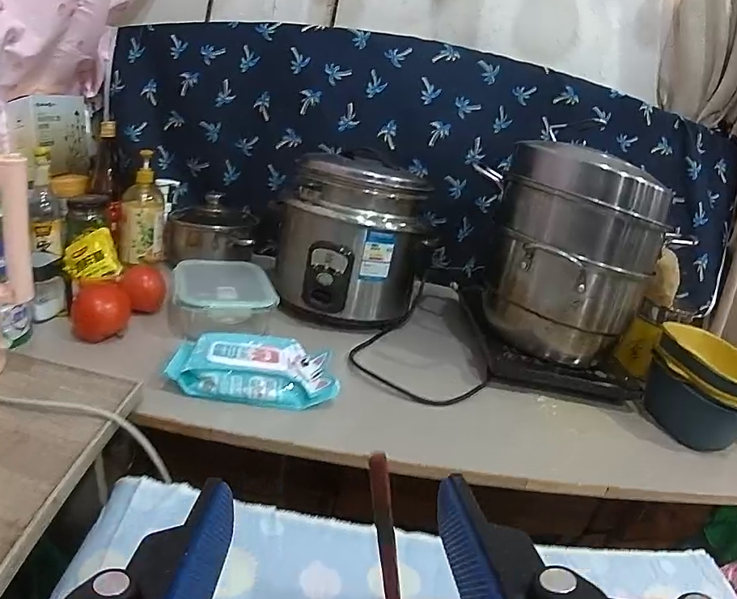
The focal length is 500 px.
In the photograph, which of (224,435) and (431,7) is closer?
(224,435)

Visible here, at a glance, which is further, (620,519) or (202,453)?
(620,519)

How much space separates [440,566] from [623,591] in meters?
0.20

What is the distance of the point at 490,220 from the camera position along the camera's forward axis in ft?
3.40

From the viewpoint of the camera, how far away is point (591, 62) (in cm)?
100.6

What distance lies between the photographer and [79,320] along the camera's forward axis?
587 millimetres

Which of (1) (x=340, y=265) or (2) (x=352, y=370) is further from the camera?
(1) (x=340, y=265)

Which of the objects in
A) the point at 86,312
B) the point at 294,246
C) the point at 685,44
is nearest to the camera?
the point at 86,312

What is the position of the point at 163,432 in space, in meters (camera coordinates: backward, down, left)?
(-0.515, 0.148, 0.231)

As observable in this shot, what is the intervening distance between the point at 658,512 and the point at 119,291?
3.034 ft

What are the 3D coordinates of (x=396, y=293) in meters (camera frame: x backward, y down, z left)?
(-0.813, -0.010, -0.046)

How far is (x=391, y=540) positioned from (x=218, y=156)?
3.180ft

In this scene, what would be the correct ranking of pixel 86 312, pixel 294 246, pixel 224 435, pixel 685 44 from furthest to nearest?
pixel 685 44 → pixel 294 246 → pixel 86 312 → pixel 224 435

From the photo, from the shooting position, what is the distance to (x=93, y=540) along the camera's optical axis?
329 millimetres

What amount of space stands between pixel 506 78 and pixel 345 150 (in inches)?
14.30

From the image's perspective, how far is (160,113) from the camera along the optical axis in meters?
0.96

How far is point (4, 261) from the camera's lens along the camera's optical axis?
0.40 m

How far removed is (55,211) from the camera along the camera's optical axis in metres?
0.68

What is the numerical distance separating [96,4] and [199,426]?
81.9cm

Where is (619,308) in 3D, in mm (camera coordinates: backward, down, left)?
(-697, 6, -386)

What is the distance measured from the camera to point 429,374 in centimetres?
71.0

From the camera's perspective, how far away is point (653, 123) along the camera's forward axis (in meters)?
0.93

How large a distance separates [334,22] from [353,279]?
63.4 centimetres
